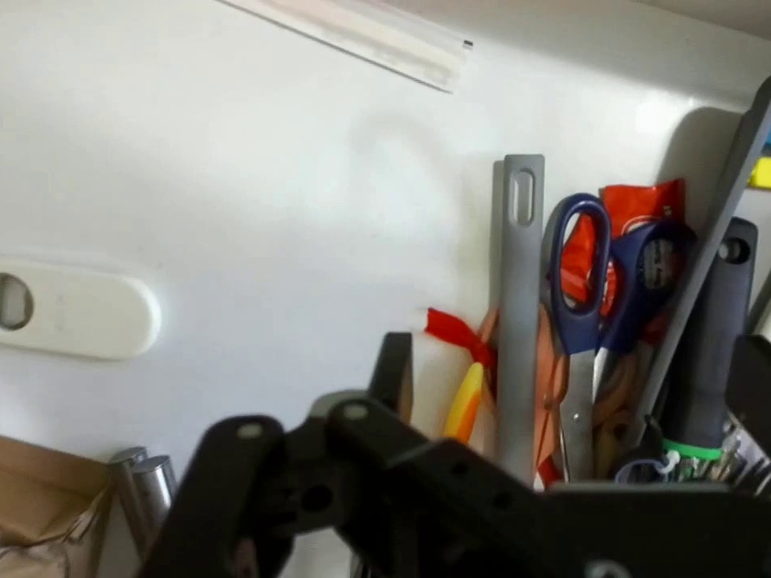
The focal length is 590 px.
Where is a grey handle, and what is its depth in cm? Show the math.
Pixel: (522, 165)
Edges: (500, 319), (538, 320)
Size in pixels = √((538 - 500)² + (320 - 319)²) = 38 px
Actual size ≈ 1.9 cm
Depth = focal length × actual size / size in pixels = 590 × 1.9 / 38 = 29.5 cm
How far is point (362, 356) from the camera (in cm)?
31.9
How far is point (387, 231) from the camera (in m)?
0.31
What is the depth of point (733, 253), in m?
0.28
